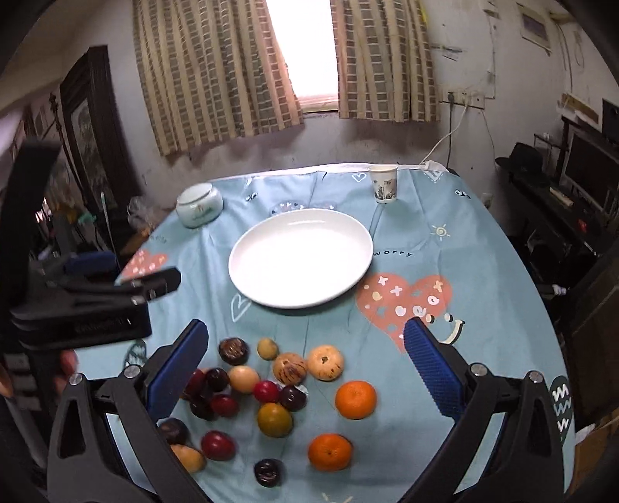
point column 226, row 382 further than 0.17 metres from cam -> yes
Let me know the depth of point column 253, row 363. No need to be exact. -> 0.30 metres
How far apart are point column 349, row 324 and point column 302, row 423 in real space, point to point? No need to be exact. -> 0.15 metres
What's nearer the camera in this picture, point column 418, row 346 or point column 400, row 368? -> point column 418, row 346
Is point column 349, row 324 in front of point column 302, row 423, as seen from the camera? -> no
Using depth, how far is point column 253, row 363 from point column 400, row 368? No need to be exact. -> 0.19 metres
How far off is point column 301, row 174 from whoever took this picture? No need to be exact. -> 0.73 metres
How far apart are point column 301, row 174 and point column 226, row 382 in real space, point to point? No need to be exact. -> 0.64 metres
